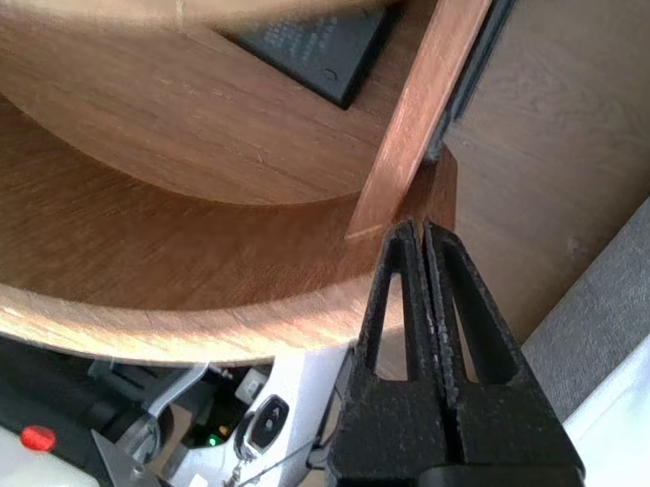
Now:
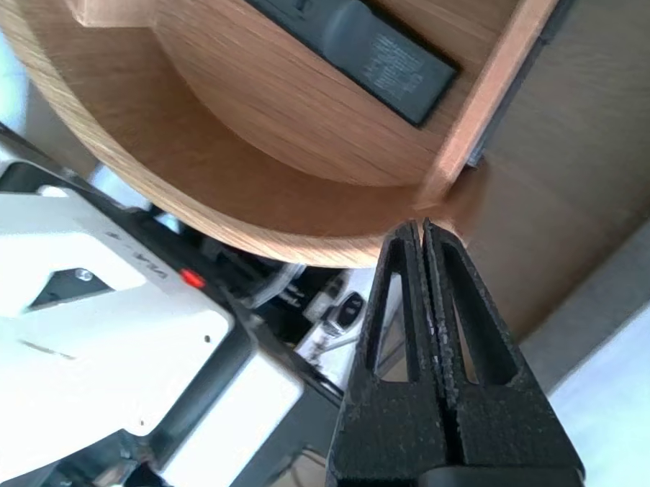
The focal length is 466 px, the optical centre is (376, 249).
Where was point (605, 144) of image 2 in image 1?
[543, 172]
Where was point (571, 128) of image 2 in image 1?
[505, 158]
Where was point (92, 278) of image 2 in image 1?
out of view
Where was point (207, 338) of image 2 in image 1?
out of view
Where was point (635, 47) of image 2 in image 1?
[561, 68]
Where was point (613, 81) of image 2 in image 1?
[543, 105]
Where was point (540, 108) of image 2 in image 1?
[470, 139]
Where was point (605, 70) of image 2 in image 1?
[533, 93]
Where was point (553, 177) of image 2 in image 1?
[493, 211]
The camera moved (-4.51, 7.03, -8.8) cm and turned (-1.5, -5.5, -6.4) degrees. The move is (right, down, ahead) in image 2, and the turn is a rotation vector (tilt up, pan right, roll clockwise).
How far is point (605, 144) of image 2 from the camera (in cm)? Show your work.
Match in image 1: (543, 172)
Lens distortion: small
Without the rotation = (543, 172) rotated by (1.5, 5.5, 6.4) degrees = (605, 179)
Shift in y = 179 - 144 = 35 px
Pixels from centre = 179 - 249 = -70 px
Depth = (focal length × move down - pixels from centre × move ahead) / shift = (466 × 7.03 - (-70) × (-8.8)) / 35 = (3275.98 - 616) / 35 = 2659.98 / 35 = 76.0 cm
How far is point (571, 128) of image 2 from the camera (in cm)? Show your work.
Match in image 1: (505, 158)
Lens distortion: small
Without the rotation = (505, 158) rotated by (1.5, 5.5, 6.4) degrees = (566, 160)
Shift in y = 160 - 128 = 32 px
Pixels from centre = 160 - 249 = -89 px
Depth = (focal length × move down - pixels from centre × move ahead) / shift = (466 × 7.03 - (-89) × (-8.8)) / 32 = (3275.98 - 783.2) / 32 = 2492.78 / 32 = 77.9 cm
